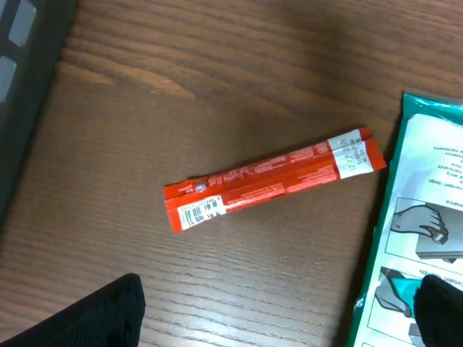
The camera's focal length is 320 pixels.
- fingertip approach distance the red stick packet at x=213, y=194: 13.0 centimeters.
- L/R of the red stick packet w.r.t. gripper: Left.
